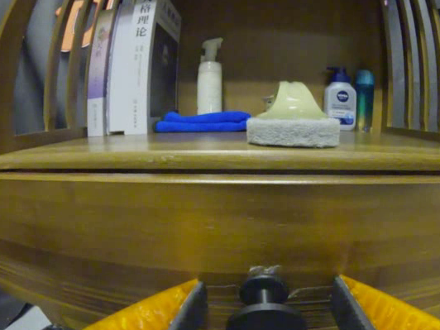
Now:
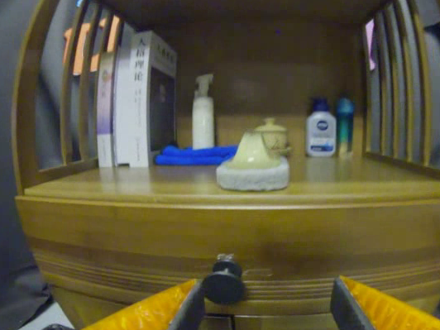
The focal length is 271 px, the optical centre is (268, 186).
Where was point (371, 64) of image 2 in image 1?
[393, 37]
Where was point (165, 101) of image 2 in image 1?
[168, 65]
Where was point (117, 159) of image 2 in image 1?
[109, 126]
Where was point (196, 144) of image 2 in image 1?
[202, 111]
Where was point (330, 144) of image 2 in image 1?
[350, 116]
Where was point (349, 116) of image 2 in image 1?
[369, 88]
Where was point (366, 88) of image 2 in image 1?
[387, 60]
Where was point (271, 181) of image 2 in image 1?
[324, 135]
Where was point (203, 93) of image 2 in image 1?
[210, 57]
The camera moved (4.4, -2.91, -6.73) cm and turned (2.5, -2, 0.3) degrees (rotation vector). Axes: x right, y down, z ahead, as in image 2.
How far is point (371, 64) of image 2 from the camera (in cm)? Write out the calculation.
Same point in image 1: (393, 37)
Lens distortion: too large to triangulate
Depth ≈ 50.6 cm
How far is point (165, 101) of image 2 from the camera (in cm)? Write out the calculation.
Same point in image 1: (168, 65)
Lens distortion: too large to triangulate
Depth ≈ 49.3 cm
